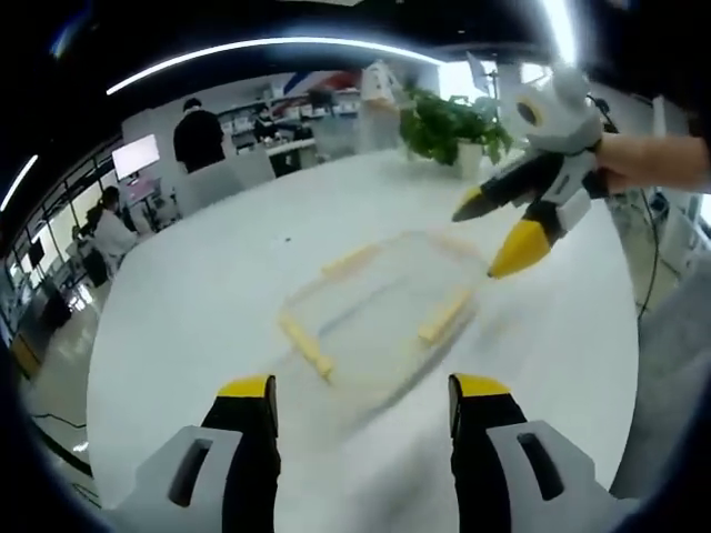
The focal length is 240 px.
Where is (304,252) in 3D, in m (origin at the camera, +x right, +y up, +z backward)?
(-0.093, 0.023, -0.377)

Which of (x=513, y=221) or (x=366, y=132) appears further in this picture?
(x=366, y=132)

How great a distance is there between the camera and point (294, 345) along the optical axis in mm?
227

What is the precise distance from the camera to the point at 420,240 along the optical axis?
14.50 inches

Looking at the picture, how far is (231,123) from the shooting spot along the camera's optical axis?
328.2cm

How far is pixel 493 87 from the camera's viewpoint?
1.411 metres

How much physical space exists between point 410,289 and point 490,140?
2.083 ft

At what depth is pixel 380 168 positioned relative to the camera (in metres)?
0.826

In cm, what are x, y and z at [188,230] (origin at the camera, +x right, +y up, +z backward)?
(-54.6, 11.3, -58.4)

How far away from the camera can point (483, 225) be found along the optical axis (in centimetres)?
39.2

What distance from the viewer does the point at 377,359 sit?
20.6cm

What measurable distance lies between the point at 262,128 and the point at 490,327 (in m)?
4.147

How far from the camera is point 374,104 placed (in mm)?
1176

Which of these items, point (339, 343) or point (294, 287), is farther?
point (294, 287)

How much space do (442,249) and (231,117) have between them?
4.763 m

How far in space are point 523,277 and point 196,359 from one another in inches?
17.13

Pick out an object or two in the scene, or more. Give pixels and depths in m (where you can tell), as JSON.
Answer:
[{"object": "white table", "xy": [200, 322], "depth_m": 0.262}, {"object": "clear container", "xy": [383, 317]}]

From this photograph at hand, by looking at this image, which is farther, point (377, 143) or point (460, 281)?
point (377, 143)
